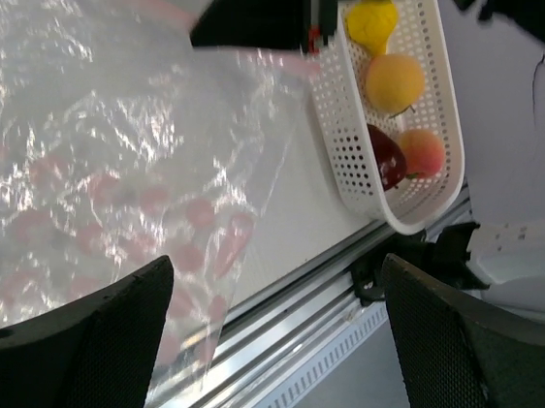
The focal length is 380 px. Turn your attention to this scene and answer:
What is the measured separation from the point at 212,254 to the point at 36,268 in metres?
0.157

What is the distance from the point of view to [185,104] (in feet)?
1.198

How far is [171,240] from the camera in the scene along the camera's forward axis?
35.5 cm

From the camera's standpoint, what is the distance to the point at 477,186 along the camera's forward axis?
2.574 ft

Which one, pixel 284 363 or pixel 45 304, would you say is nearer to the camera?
pixel 45 304

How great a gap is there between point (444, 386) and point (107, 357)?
0.084m

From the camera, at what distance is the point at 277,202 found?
1.466 feet

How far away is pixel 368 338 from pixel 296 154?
0.991 ft

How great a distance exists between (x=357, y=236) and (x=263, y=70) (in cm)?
26.8

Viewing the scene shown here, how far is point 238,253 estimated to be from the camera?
40.9cm

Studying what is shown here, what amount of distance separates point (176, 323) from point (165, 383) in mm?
56

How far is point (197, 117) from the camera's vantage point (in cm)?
37.5

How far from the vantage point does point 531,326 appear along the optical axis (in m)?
0.080

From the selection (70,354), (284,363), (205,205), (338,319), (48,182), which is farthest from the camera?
(338,319)

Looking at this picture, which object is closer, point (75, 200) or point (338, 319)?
point (75, 200)

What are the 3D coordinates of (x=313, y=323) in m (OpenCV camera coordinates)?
(0.053, 0.154, 0.485)

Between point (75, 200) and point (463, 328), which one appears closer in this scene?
point (463, 328)

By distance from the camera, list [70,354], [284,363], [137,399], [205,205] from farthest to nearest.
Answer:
[284,363], [205,205], [137,399], [70,354]

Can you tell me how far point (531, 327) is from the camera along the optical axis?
79 mm

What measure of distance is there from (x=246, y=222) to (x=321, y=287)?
15.3cm

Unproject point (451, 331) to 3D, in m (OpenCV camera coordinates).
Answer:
(0.043, 0.031, 0.089)

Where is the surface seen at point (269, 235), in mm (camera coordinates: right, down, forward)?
(-5, 35, 438)

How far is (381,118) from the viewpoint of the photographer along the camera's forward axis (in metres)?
0.577
